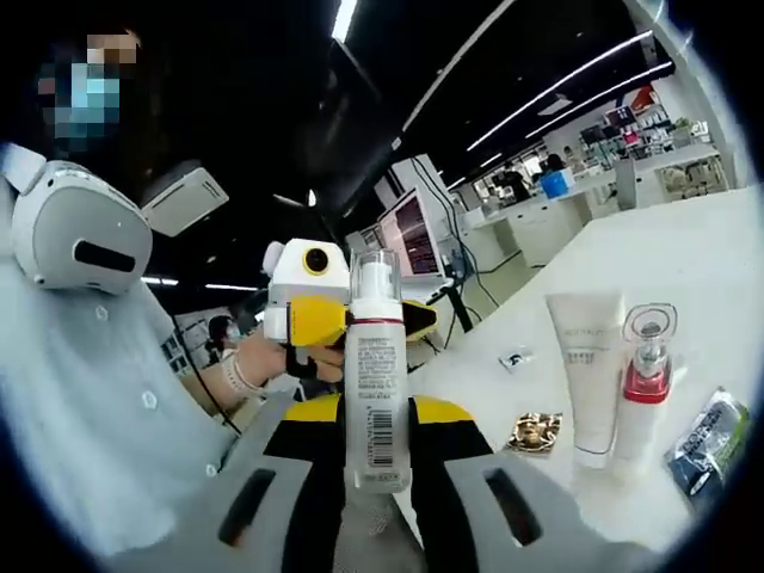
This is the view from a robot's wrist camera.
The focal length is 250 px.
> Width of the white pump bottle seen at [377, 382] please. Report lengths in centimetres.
2.7
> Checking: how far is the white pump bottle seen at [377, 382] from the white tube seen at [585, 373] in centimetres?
14.3
